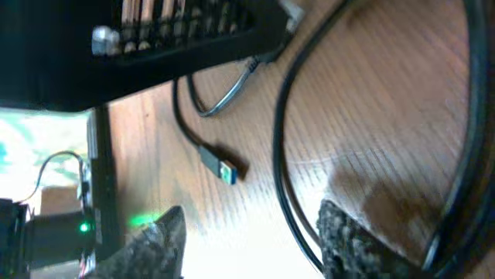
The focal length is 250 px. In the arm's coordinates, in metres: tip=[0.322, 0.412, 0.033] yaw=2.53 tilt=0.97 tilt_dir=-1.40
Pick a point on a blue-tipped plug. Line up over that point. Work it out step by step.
Blue-tipped plug: at (224, 168)
Spot straight below the gripper: (303, 221)
Offset right in the picture: about -0.051 m
Offset up in the picture: about 0.028 m
Picture right, in the arm's axes = (cos(yaw), sin(yaw)) = (cos(2.53), sin(2.53)) = (-0.819, 0.574)
Picture up, in the arm's axes = (-sin(yaw), cos(yaw)) = (-0.574, -0.819)
Move = offset right * picture right + offset up * picture up = -0.051 * (-0.819, 0.574) + 0.028 * (-0.574, -0.819) = (0.026, -0.052) m
New position = tip + move = (0.322, 0.412) + (0.026, -0.052) = (0.348, 0.360) m
Distance to move = sqrt(0.026^2 + (-0.052)^2) = 0.058 m
Lined up to begin with (within 0.02 m)? 0.058 >= 0.02, so no
